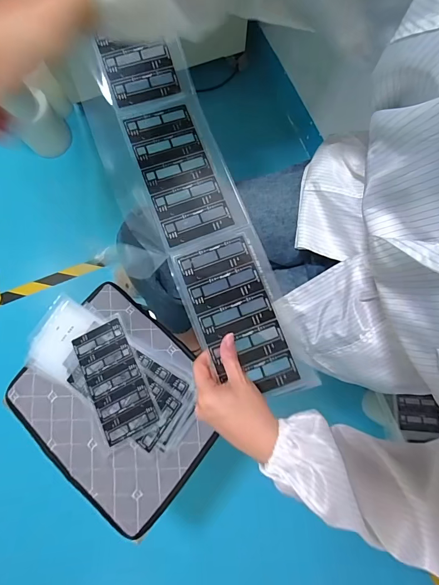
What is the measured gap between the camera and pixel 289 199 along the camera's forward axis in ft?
1.606

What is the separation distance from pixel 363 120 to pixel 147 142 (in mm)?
710

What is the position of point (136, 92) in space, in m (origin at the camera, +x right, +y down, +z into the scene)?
(-0.109, -0.266, 0.403)

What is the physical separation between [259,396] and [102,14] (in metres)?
0.378

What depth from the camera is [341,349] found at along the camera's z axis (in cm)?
48.0

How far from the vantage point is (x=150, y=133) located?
0.411m

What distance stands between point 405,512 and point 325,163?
39.9 centimetres

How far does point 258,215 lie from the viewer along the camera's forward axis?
484 millimetres

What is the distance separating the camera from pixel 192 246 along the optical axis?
0.417 metres

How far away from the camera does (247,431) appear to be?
381 mm

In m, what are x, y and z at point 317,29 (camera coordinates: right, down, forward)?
(0.095, -0.256, 0.291)

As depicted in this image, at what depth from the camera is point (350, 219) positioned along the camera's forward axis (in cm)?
43.2

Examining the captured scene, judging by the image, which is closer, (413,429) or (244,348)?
(244,348)

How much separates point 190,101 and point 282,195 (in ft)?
0.618

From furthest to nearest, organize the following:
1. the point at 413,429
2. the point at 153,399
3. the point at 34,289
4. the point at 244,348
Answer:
the point at 34,289 → the point at 413,429 → the point at 153,399 → the point at 244,348

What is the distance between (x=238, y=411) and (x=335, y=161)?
1.158 ft

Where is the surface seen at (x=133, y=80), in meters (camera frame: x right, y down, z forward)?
(-0.113, -0.280, 0.398)

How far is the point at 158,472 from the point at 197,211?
1.425 ft

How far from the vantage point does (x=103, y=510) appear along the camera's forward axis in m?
0.603

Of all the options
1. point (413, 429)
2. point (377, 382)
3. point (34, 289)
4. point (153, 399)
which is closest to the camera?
point (377, 382)

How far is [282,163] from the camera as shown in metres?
1.106

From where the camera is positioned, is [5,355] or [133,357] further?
[5,355]

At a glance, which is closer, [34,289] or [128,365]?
[128,365]
